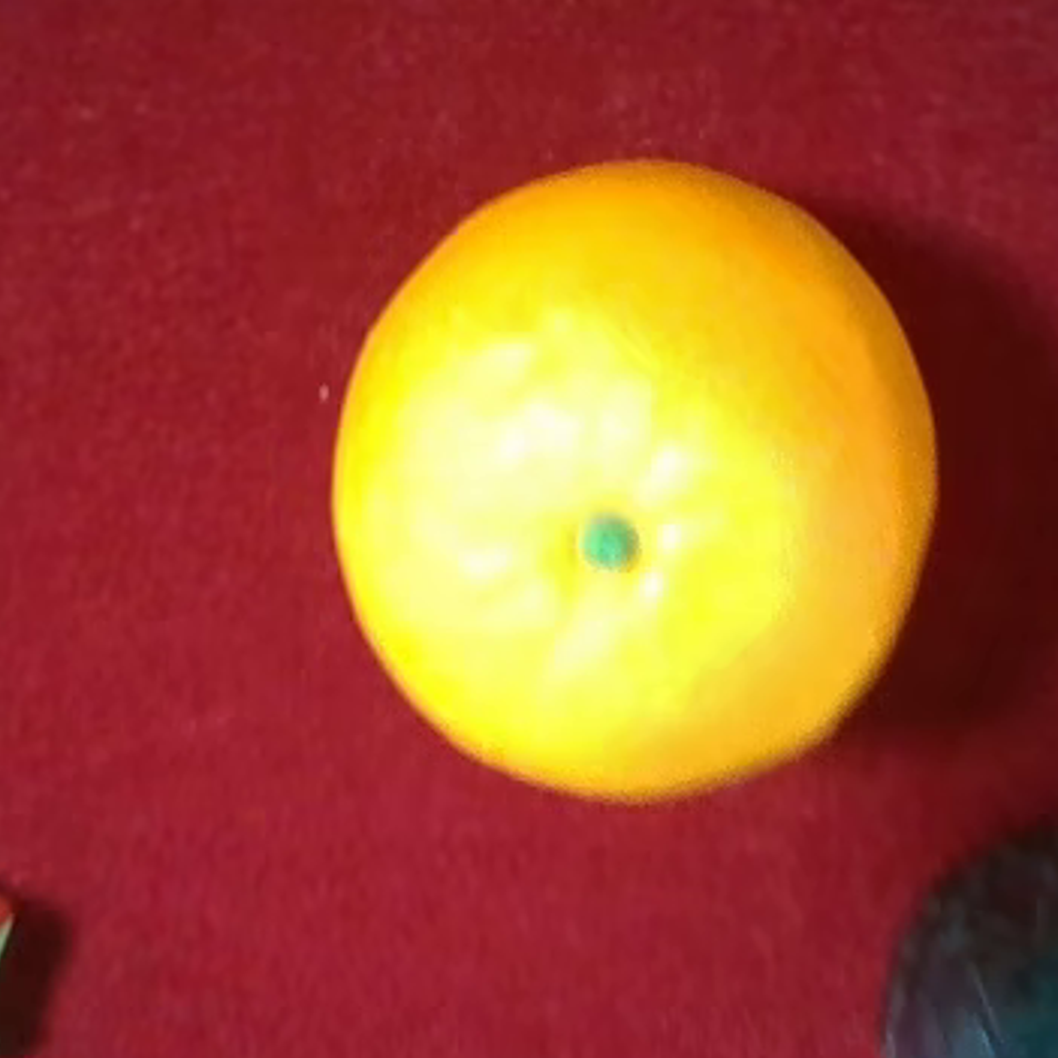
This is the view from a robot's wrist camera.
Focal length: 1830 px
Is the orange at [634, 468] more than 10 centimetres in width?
No.
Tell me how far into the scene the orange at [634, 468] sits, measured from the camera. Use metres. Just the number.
0.200
